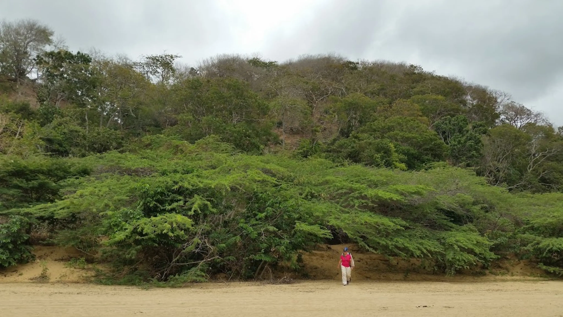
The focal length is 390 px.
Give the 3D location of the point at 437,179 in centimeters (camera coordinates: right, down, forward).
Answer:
(697, 95, 1758)

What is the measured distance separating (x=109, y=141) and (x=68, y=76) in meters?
10.1

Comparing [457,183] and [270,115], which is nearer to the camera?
[457,183]

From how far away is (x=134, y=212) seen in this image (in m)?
12.7

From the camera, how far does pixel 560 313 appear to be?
9.13 m

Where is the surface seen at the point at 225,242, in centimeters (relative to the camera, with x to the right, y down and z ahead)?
(-200, 297, 1397)

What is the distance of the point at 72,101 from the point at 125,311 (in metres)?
29.7

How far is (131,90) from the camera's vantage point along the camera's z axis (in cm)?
3388

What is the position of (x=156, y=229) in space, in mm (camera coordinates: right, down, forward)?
(-3835, 2182, 12047)

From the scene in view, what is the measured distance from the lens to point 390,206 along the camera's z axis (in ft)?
54.1

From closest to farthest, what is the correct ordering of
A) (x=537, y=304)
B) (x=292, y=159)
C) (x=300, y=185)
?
(x=537, y=304) < (x=300, y=185) < (x=292, y=159)

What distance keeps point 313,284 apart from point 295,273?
6.77 ft

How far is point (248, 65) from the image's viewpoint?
47.8 meters

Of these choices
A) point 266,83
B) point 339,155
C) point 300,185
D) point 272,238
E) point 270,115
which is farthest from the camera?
point 266,83

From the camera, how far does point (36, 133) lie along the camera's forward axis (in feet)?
77.0

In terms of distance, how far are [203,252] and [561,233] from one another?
15.8 meters

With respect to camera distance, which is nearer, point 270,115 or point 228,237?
point 228,237

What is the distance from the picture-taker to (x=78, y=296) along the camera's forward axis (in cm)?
1072

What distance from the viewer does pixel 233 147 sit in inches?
957

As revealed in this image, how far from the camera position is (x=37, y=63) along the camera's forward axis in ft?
108

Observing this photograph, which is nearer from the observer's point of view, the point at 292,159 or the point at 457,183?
the point at 457,183

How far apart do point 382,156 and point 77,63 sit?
2577cm

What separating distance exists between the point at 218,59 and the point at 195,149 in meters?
28.9
